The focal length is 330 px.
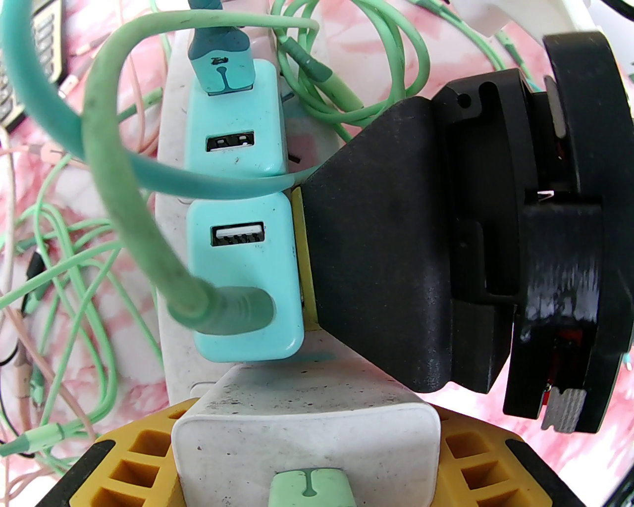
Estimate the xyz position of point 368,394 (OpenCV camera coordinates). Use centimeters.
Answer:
(1.3, 3.0, 6.6)

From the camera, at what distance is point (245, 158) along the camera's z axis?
3.06 inches

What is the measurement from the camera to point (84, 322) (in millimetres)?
144

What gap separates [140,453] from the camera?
62 millimetres

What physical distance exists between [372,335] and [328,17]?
0.642 ft

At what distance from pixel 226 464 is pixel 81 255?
0.137 metres

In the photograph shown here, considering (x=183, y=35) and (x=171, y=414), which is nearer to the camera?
(x=171, y=414)

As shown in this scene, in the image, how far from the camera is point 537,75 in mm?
172

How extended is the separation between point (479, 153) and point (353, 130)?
0.105 m

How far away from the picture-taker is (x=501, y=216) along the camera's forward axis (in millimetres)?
52

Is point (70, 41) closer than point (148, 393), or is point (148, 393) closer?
point (148, 393)

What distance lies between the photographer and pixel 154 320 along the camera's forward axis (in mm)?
145

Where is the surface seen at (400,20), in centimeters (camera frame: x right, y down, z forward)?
(2.5, -6.4, 7.1)

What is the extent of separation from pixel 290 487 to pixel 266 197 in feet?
0.200

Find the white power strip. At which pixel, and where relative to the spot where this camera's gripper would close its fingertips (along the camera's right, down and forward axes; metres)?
[177,360], offset (-0.044, -0.006, 0.023)

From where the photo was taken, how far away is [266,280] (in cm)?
7.3

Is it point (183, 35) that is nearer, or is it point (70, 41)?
point (183, 35)

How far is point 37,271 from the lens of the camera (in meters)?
0.142

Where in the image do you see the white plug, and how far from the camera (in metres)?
(302,416), 0.056 metres
